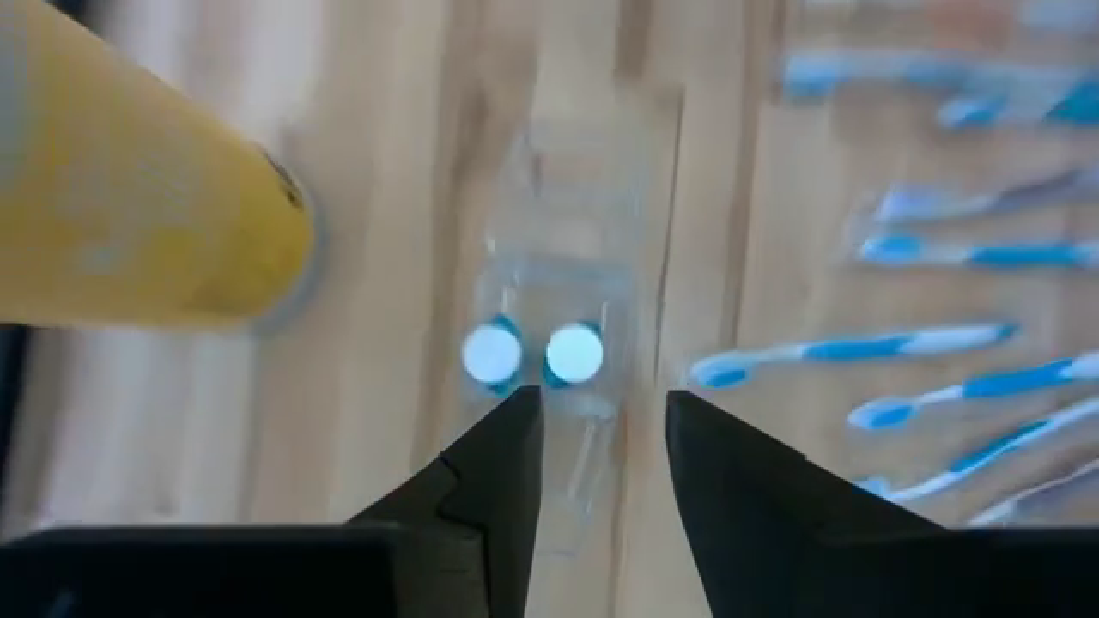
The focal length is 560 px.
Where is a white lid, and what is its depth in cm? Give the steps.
Position in the image: (574, 351)
Opposite edges: (554, 333), (594, 373)
Span in the image = sqrt((594 - 554)^2 + (373 - 333)^2) = 57 px
Real span ≈ 2.4 cm
Depth = focal length * real span / span in the image = 560 * 2.4 / 57 = 23.6 cm
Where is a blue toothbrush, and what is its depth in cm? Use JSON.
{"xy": [1027, 435], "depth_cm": 30.8}
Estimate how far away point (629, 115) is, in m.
0.333
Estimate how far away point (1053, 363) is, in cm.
31.1
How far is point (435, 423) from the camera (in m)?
0.320
